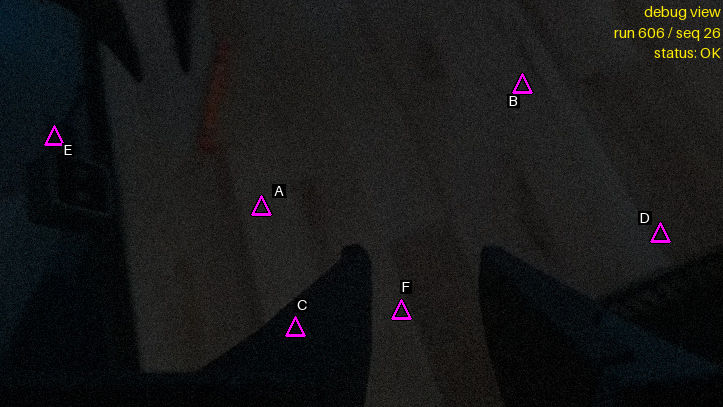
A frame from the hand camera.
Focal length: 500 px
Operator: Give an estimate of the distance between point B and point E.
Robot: It comes to 33.0 cm.
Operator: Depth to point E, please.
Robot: Depth: 36.9 cm.
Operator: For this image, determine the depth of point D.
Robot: About 24.4 cm.
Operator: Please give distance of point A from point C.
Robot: Best guess: 27.2 cm.
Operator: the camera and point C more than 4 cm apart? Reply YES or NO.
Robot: YES.
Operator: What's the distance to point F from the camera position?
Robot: 28.4 cm or so.
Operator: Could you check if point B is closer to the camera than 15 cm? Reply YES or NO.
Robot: NO.
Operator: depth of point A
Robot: Estimated at 33.6 cm.
